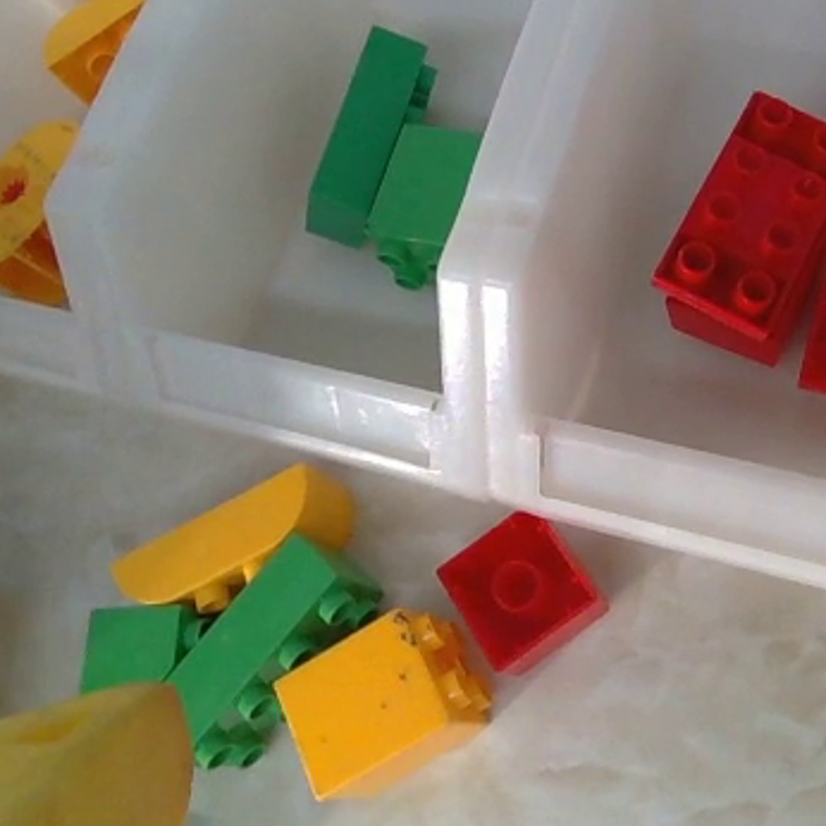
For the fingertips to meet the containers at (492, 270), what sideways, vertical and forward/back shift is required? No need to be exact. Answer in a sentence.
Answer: My fingers reach the containers once I move 0.01m to the left, 0.00m up and 0.13m forward.
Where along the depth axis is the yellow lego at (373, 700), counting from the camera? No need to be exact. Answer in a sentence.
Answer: The depth of the yellow lego at (373, 700) is 0.23m.
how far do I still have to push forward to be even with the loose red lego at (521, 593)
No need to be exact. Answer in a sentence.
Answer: The forward distance from the fingertips along the gripper's pointing direction to the loose red lego at (521, 593) is 0.12m.
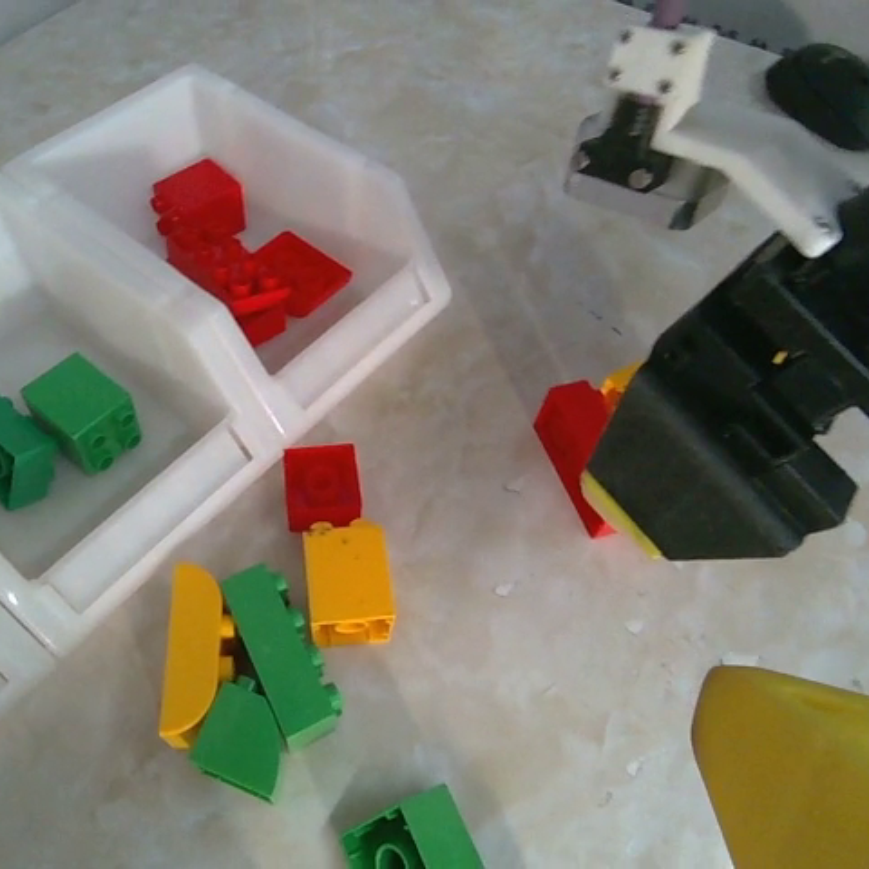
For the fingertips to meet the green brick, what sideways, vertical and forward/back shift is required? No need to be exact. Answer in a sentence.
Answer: My fingers reach the green brick once I move 0.02m to the right, 0.15m down and 0.08m forward.
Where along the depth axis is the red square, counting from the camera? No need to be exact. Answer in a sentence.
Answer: The depth of the red square is 0.31m.
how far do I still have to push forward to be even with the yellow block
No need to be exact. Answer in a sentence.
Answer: The forward distance from the fingertips along the gripper's pointing direction to the yellow block is 0.15m.
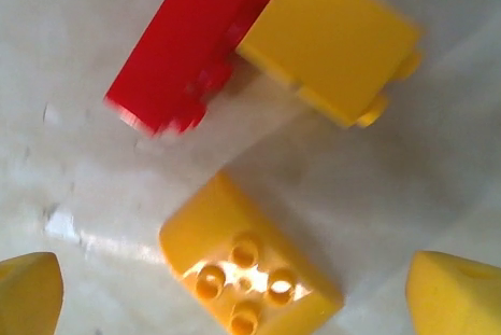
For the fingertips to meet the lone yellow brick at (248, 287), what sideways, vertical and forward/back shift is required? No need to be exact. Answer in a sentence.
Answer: My fingers reach the lone yellow brick at (248, 287) once I move 0.00m to the right, 0.03m down and 0.03m forward.
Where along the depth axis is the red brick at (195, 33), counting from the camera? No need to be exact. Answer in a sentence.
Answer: The depth of the red brick at (195, 33) is 0.12m.
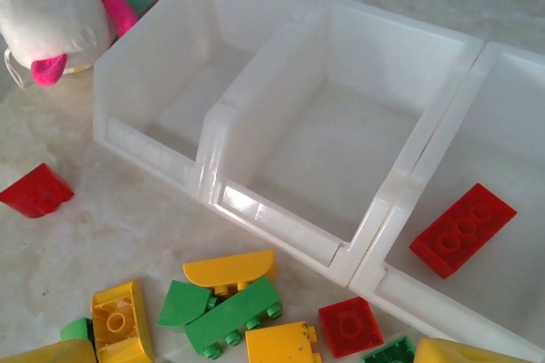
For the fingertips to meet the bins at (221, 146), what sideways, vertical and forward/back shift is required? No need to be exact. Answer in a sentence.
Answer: My fingers reach the bins once I move 0.02m to the left, 0.01m up and 0.17m forward.
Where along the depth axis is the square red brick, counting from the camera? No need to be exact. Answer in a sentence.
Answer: The depth of the square red brick is 0.23m.
